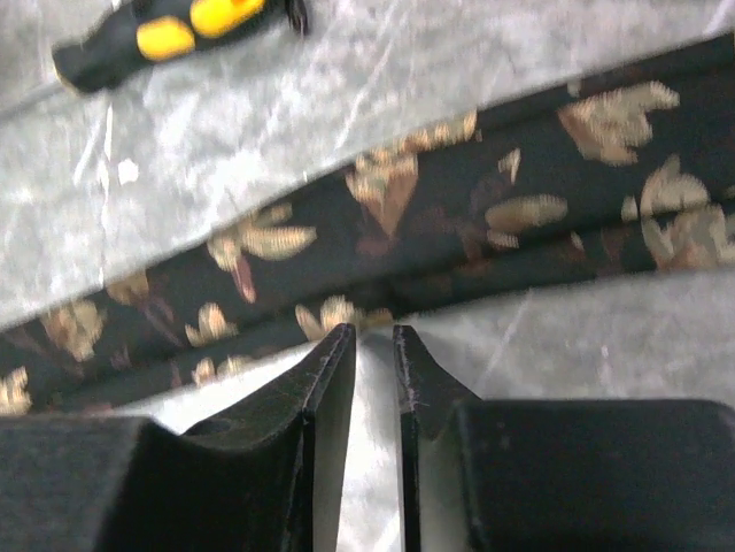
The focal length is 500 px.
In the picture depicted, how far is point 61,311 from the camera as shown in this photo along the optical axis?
17.6 cm

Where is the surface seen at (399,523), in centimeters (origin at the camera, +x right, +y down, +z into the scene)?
(1.0, 8.0, 16.0)

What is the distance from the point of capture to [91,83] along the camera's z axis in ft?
0.534

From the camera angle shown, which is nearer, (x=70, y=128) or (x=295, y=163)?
(x=295, y=163)

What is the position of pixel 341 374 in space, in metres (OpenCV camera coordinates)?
(-0.006, 0.024, 0.122)

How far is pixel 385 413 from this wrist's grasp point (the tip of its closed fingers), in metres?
0.027

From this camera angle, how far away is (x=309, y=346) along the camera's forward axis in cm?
16.0

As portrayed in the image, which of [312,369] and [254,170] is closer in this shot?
[312,369]

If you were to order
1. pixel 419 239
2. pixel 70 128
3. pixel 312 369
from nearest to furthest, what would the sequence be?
1. pixel 312 369
2. pixel 419 239
3. pixel 70 128

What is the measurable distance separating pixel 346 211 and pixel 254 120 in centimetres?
4.7

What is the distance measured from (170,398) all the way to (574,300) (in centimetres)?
14.0

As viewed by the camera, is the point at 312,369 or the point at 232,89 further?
the point at 232,89

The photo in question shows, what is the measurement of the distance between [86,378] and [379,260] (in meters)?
0.116

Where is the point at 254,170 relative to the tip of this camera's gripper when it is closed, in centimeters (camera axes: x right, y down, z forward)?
(-3.8, -5.2, 1.4)

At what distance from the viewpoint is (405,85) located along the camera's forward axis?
0.481 ft

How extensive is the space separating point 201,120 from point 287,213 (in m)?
0.049

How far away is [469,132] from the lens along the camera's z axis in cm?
13.6

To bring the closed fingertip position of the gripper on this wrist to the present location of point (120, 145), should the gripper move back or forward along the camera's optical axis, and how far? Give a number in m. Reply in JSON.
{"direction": "forward", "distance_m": 0.028}

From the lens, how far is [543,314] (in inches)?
5.56

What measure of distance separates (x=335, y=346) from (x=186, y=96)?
10.4 cm

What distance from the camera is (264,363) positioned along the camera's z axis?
16.6 cm

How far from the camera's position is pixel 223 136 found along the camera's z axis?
0.165m

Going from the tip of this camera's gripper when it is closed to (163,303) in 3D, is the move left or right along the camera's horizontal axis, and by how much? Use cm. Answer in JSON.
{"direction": "left", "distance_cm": 6.8}

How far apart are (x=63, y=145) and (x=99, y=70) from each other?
0.039 m

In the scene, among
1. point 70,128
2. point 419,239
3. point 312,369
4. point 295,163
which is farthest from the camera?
point 70,128

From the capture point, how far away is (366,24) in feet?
0.486

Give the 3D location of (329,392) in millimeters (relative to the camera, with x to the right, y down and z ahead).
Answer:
(-7, 23, 99)
